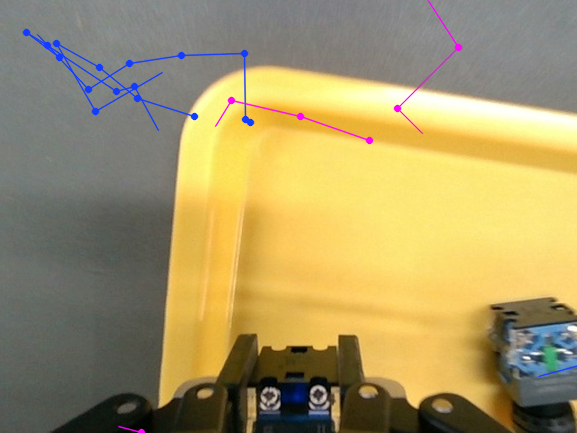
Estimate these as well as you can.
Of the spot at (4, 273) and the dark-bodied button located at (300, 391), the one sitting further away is the spot at (4, 273).
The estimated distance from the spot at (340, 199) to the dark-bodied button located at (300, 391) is 10 cm.
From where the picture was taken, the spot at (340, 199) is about 21 cm away.
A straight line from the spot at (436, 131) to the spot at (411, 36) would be 5 cm long.
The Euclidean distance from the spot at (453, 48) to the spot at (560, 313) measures 13 cm.
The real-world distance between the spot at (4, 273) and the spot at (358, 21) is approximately 22 cm.
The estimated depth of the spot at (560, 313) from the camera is 19 cm.
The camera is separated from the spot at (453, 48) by 19 cm.
